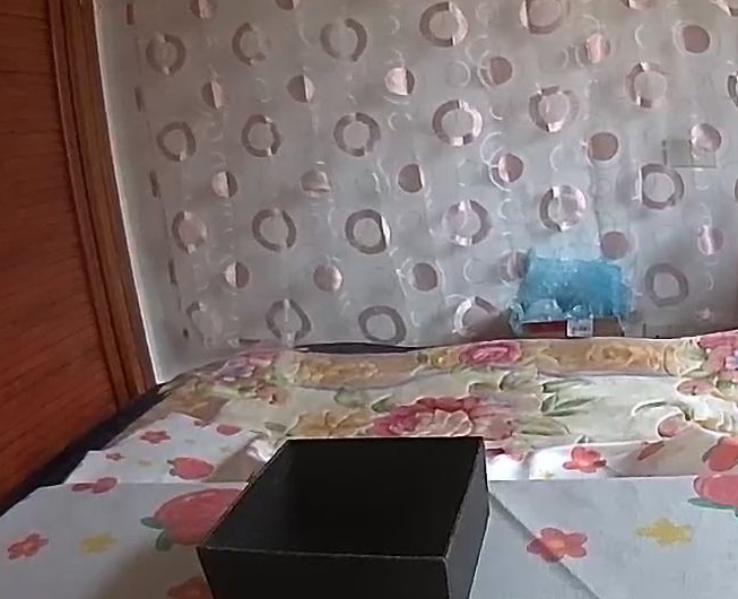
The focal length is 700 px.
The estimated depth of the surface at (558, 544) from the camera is 38 centimetres.
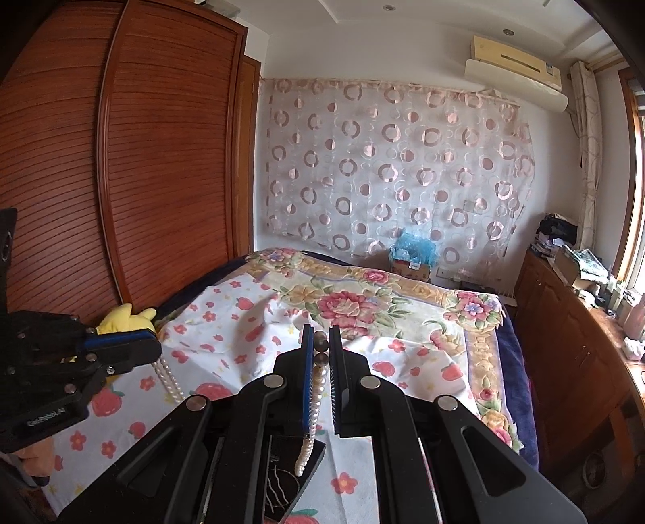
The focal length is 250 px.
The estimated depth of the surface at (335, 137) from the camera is 178 centimetres.
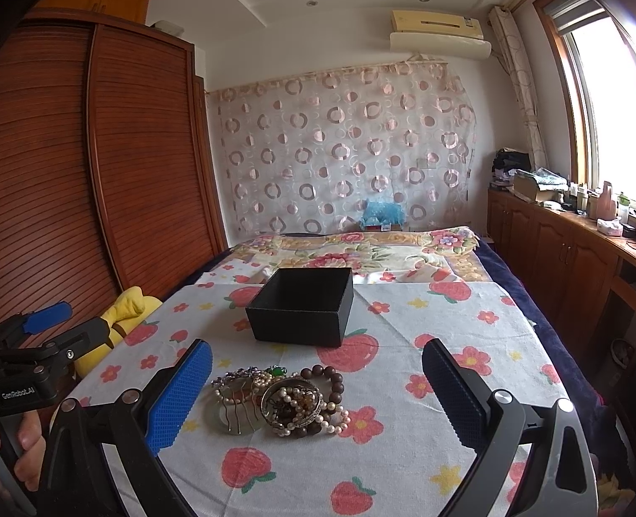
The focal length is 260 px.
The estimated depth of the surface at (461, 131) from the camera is 172 centimetres.
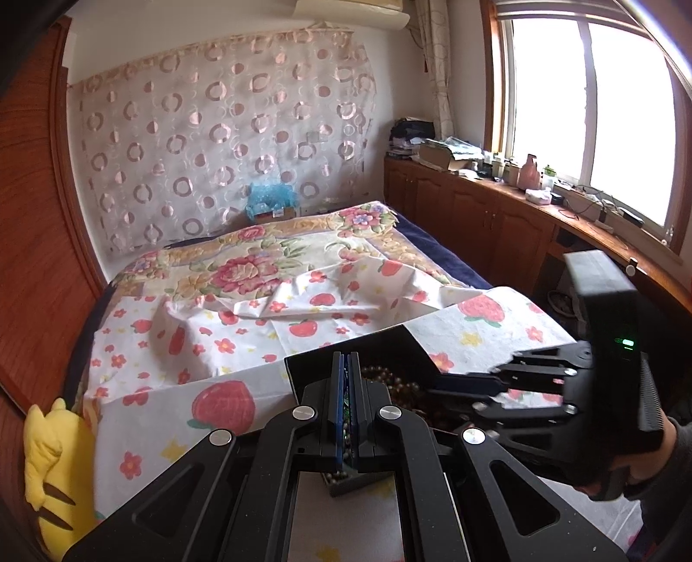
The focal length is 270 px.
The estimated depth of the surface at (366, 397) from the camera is 9 centimetres.
